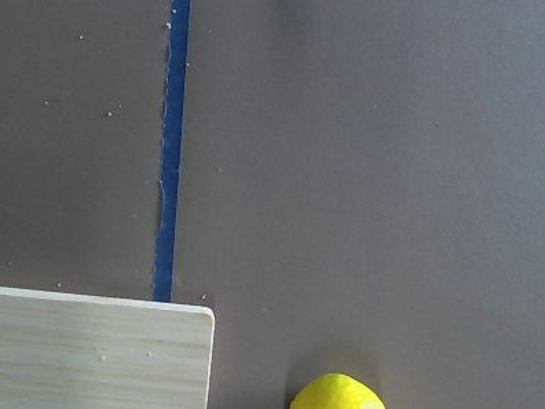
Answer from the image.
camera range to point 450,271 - 36 centimetres
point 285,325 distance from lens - 35 centimetres
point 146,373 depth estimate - 33 centimetres
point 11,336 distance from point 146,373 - 7 centimetres
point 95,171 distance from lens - 33 centimetres
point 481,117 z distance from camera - 36 centimetres
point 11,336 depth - 32 centimetres
